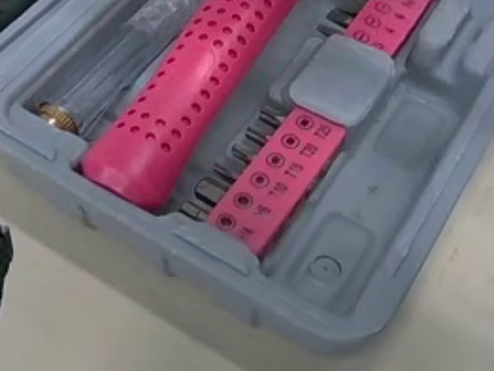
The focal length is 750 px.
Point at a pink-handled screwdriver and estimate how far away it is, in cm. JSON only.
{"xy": [140, 159], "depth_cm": 19.2}
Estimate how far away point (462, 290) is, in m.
0.191
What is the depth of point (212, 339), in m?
0.184
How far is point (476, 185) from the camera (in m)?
0.214
